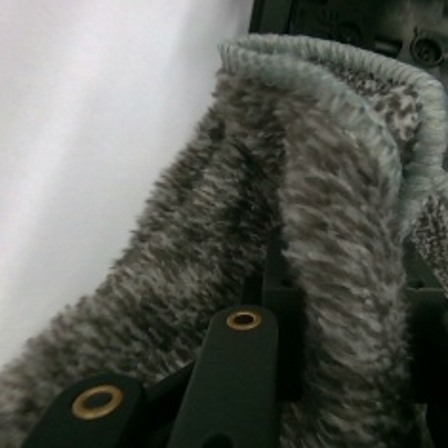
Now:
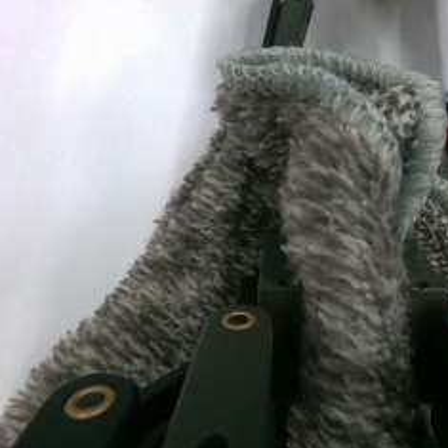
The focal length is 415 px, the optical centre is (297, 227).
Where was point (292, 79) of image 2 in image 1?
moved
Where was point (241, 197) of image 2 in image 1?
moved
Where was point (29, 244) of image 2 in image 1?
[68, 104]
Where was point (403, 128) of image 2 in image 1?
moved
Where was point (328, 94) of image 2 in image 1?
moved
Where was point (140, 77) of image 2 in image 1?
out of view
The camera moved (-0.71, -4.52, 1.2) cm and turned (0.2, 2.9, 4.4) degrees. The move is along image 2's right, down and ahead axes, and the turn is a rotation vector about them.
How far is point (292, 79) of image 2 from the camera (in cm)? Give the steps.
Same point in image 1: it moved, so can't triangulate
Estimated depth ≈ 8.7 cm
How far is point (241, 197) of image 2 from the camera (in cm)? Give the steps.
Same point in image 1: it moved, so can't triangulate
Estimated depth ≈ 10.2 cm
